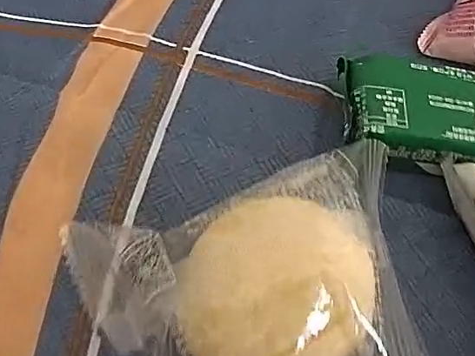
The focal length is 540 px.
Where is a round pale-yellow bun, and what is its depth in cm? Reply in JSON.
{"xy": [271, 282], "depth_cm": 13.7}
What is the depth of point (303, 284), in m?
0.14
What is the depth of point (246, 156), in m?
0.20
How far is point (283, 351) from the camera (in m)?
0.14
